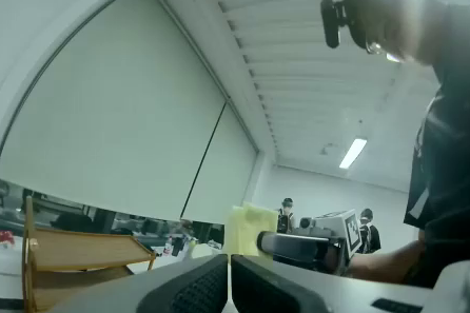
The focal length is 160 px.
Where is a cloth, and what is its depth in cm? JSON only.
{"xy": [248, 228], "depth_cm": 18.4}
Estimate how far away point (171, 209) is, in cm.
167.3
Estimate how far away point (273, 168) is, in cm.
426.7
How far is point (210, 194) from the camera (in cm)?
229.0
